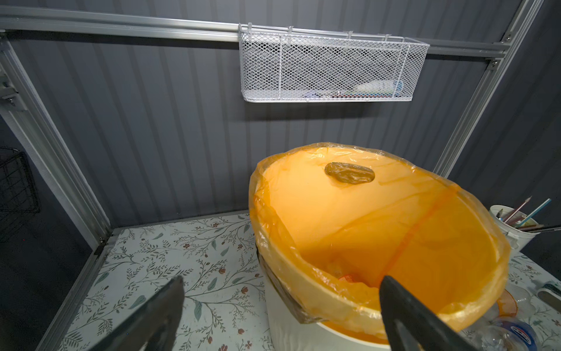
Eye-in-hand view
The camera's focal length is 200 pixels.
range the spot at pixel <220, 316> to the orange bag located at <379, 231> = 352 mm
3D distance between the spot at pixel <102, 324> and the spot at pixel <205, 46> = 557 mm
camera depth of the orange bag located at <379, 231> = 370 mm
